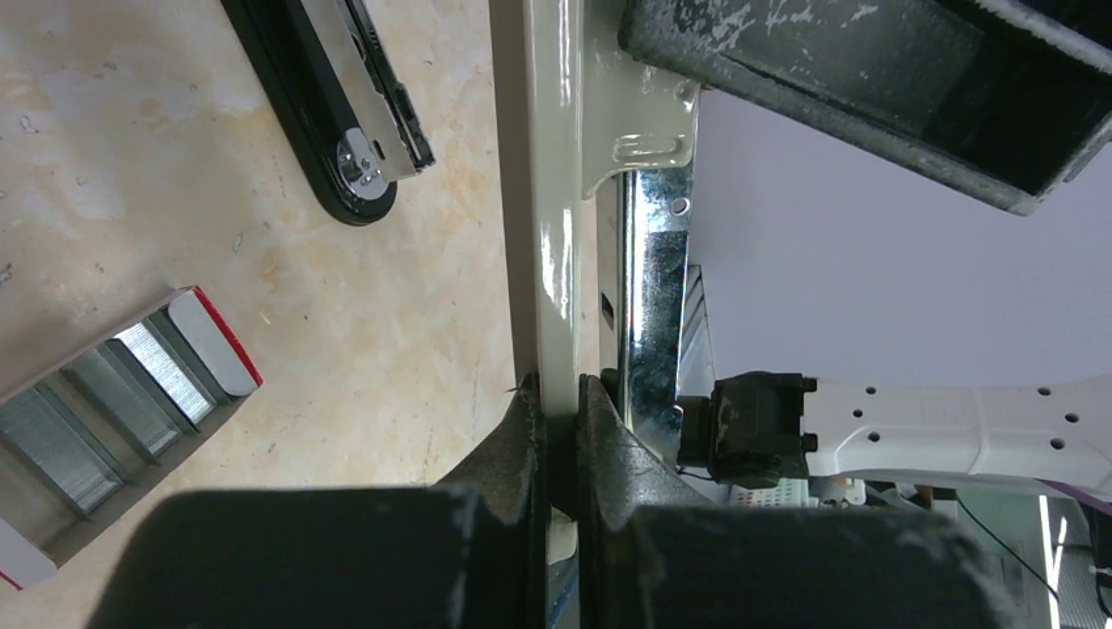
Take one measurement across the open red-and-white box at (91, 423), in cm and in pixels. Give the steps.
True span ~ 4.0 cm
Edge pixels: (46, 370), (147, 489)
Apparent span = sqrt((147 - 46)**2 + (489 - 370)**2) = 156 px
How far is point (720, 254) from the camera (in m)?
0.75
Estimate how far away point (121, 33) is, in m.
0.16
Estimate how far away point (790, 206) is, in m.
0.69
